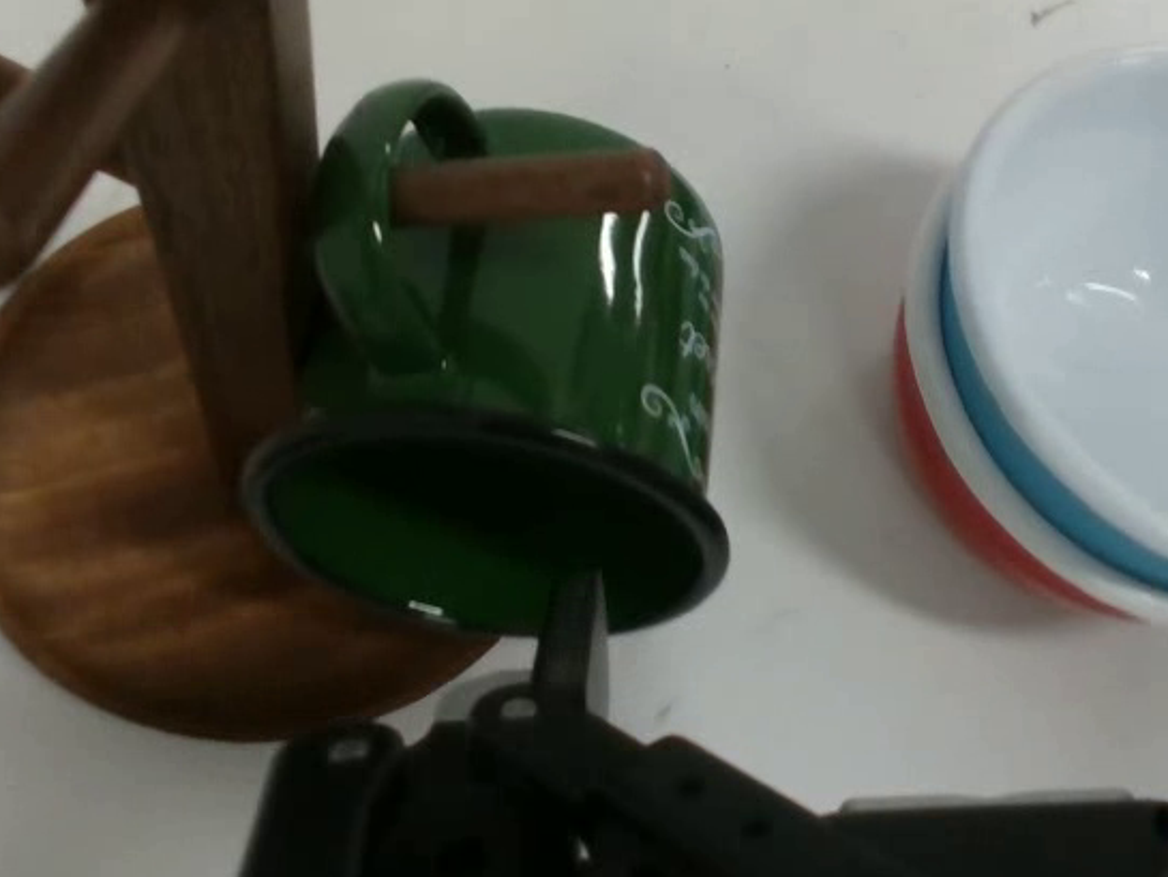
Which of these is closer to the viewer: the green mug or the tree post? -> The tree post.
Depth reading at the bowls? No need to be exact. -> Approximately 29 cm.
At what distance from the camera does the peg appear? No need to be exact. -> Approximately 20 cm.
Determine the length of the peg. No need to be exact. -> Approximately 4 cm.
